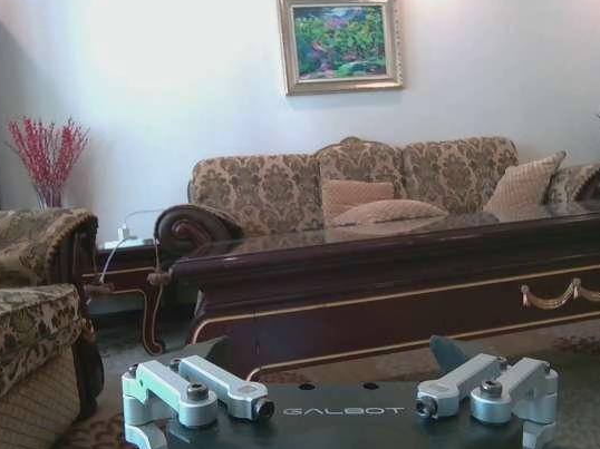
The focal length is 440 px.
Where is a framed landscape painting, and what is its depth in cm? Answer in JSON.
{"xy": [338, 40], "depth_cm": 289.7}
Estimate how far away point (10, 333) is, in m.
0.841
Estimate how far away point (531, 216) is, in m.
0.855
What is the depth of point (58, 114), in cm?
265.9
